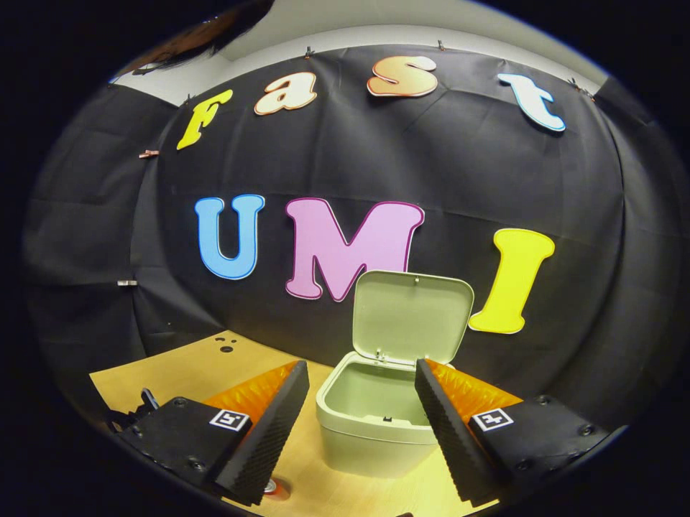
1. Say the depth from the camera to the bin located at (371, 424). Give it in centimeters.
21.6 cm
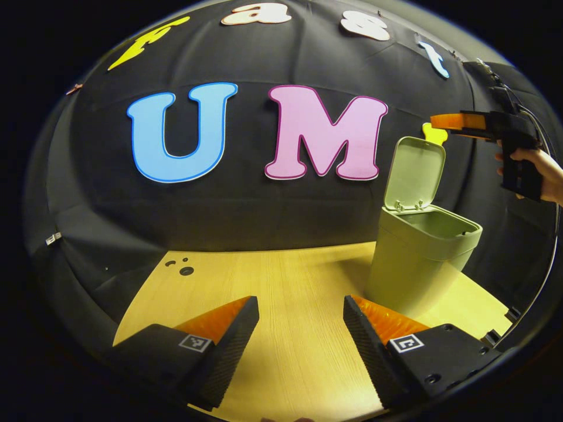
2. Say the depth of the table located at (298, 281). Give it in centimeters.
50.7 cm
